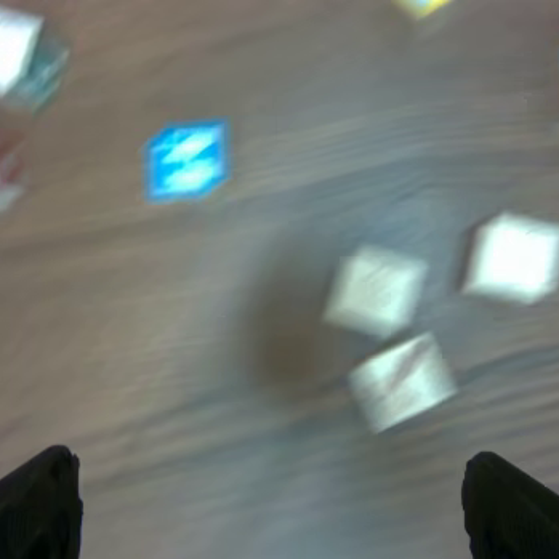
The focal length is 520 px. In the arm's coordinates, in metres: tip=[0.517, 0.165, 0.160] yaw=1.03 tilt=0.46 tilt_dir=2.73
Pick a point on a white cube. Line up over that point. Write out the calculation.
White cube: at (401, 383)
Where the gripper would land: (306, 364)
Offset right in the image ≈ 0.042 m
Offset up in the image ≈ -0.004 m
Image right, in the arm's axes = (cos(yaw), sin(yaw)) = (cos(1.03), sin(1.03)) = (0.515, 0.857)
Image up, in the arm's axes = (-sin(yaw), cos(yaw)) = (-0.857, 0.515)
Move = offset right · image right + offset up · image up = 0.042 · (0.515, 0.857) + (-0.004) · (-0.857, 0.515) = (0.025, 0.034) m
Goal = tip + move = (0.517, 0.165) + (0.025, 0.034) = (0.542, 0.199) m
Length of the move = √(0.025² + 0.034²) = 0.042 m
Lined up to begin with (within 0.02 m)? 0.042 ≥ 0.02, so no
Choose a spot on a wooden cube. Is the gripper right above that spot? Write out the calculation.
Wooden cube: at (514, 273)
Where the gripper would land: (306, 364)
Offset right in the image ≈ 0.089 m
Offset up in the image ≈ 0.044 m
Image right, in the arm's axes = (cos(yaw), sin(yaw)) = (cos(1.03), sin(1.03)) = (0.515, 0.857)
Image up, in the arm's axes = (-sin(yaw), cos(yaw)) = (-0.857, 0.515)
Move = offset right · image right + offset up · image up = 0.089 · (0.515, 0.857) + 0.044 · (-0.857, 0.515) = (0.008, 0.099) m
Goal = tip + move = (0.517, 0.165) + (0.008, 0.099) = (0.525, 0.264) m
Length of the move = √(0.008² + 0.099²) = 0.099 m
Lined up (within 0.02 m)? 0.099 ≥ 0.02, so no
